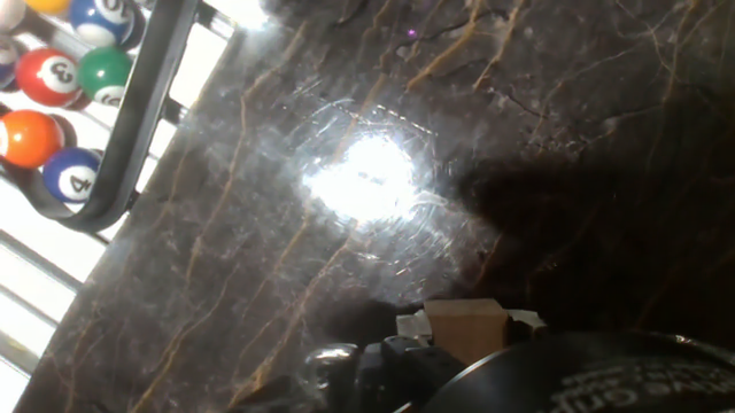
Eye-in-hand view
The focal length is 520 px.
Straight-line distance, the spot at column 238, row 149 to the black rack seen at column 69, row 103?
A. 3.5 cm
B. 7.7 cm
B
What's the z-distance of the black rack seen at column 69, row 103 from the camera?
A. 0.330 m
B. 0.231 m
B
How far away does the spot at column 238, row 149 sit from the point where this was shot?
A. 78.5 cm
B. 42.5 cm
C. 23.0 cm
C
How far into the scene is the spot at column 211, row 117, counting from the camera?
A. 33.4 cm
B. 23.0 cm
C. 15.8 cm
B
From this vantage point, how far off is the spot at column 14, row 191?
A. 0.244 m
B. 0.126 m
A
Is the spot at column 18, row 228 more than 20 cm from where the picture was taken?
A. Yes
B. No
A
